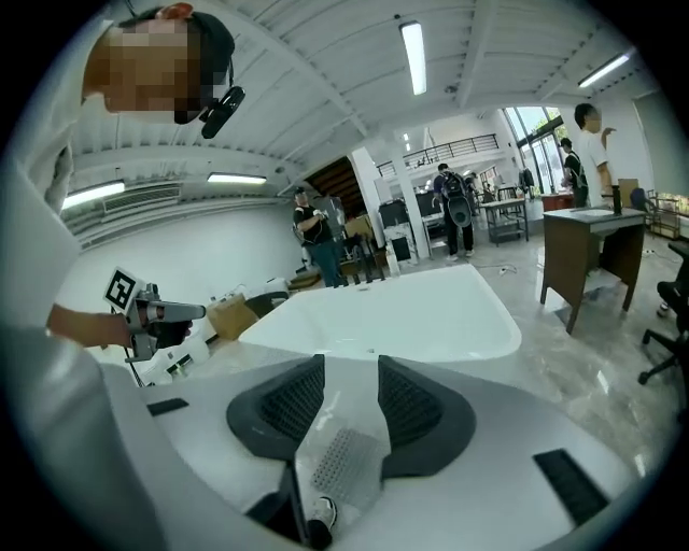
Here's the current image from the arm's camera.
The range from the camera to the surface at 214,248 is 2.85 metres.
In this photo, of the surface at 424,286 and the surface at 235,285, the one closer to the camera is the surface at 424,286.
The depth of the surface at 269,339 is 1.10 metres.
